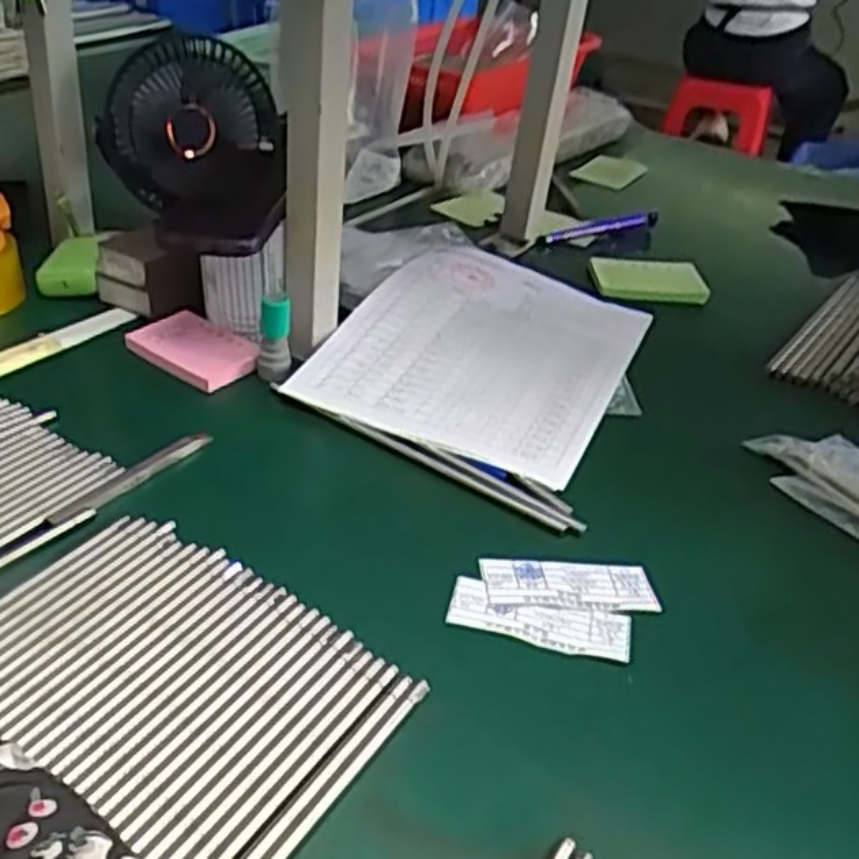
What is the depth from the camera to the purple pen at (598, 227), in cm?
94.1
